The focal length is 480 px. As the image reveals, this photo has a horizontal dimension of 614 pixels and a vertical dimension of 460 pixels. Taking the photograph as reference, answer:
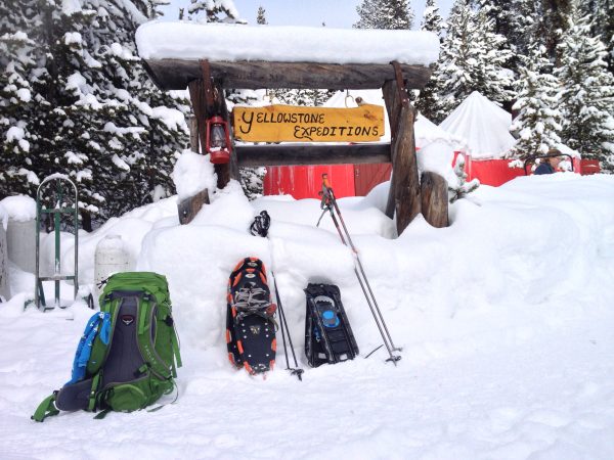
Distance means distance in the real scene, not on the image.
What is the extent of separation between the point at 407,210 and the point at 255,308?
93.6 inches

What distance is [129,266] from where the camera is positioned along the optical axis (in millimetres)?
7855

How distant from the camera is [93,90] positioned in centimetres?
1119

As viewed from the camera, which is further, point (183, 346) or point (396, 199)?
point (396, 199)

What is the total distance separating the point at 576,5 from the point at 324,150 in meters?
27.0

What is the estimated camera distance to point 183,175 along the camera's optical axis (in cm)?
483

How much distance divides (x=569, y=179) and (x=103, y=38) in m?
11.0

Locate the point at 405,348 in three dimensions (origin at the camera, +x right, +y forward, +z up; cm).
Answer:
(83, 402, -99)

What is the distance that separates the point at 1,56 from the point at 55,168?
246 centimetres

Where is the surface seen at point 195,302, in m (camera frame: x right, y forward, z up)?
(-0.97, 4.17, -0.63)

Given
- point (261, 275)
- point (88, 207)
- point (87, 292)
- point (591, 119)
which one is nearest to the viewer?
point (261, 275)

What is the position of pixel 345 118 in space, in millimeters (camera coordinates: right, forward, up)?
(431, 5387, 1259)

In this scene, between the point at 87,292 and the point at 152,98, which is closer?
the point at 87,292

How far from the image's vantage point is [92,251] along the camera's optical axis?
8.88 meters

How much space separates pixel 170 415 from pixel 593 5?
34.8 metres

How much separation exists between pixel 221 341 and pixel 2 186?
839 cm

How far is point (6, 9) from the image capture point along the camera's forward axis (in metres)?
10.2

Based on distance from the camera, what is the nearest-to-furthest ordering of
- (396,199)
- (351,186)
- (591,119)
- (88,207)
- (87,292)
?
(396,199), (87,292), (88,207), (351,186), (591,119)

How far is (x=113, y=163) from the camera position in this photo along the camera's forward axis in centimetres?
1129

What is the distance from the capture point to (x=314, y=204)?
18.9ft

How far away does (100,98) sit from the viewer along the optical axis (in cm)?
1123

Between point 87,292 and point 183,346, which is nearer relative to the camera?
point 183,346

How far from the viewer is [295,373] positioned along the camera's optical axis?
365 cm
